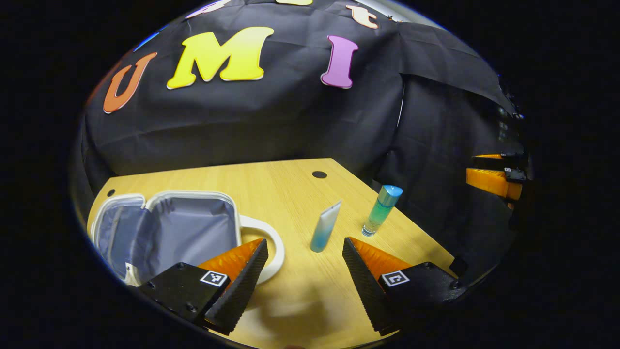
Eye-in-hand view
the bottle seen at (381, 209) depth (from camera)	10.3 in
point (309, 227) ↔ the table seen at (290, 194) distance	5.2 in
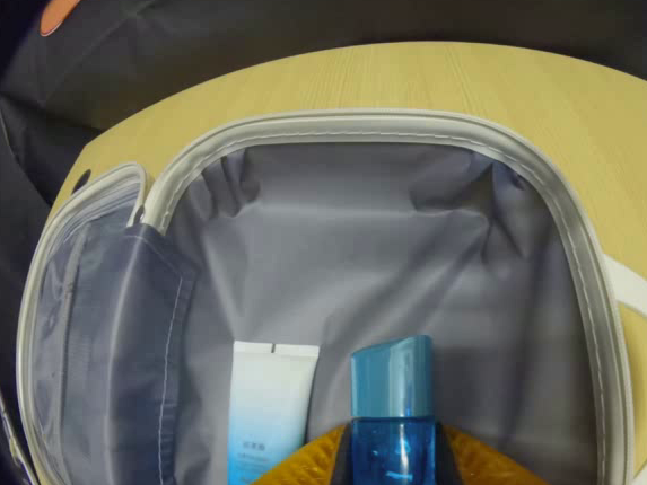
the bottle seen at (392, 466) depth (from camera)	4.1 in
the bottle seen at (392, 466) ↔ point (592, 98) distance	18.1 in
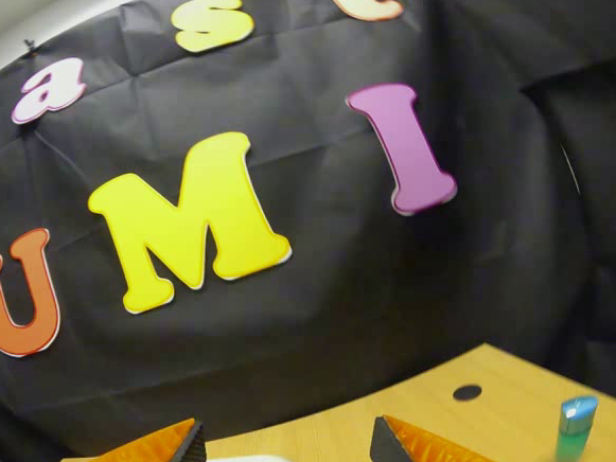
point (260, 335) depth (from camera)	22.6 in
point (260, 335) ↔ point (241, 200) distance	11.0 in
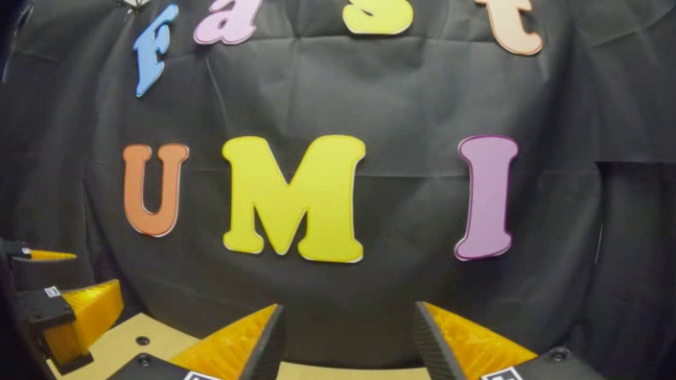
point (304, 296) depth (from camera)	28.2 in
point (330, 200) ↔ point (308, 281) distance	8.9 in
